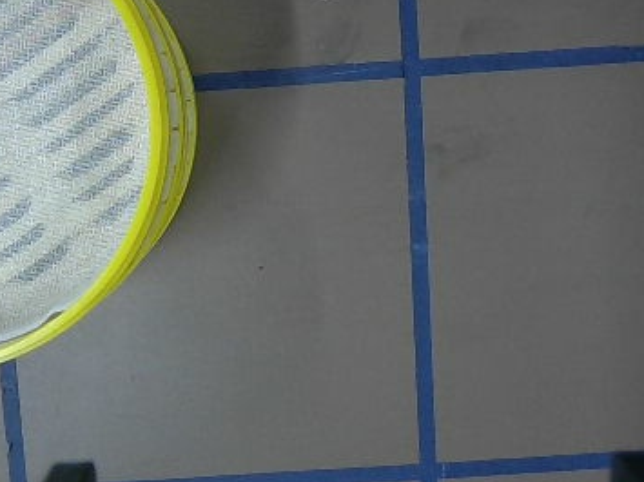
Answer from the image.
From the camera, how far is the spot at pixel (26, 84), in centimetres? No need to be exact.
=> 38 centimetres.
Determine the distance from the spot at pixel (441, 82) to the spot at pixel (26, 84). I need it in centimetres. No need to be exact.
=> 22 centimetres.
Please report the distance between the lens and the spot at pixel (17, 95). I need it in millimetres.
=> 383 millimetres.
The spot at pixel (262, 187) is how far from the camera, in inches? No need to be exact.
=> 19 inches.
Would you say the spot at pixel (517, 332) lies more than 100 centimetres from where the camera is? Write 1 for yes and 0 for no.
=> 0
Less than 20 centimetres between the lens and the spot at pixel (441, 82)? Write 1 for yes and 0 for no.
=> 0
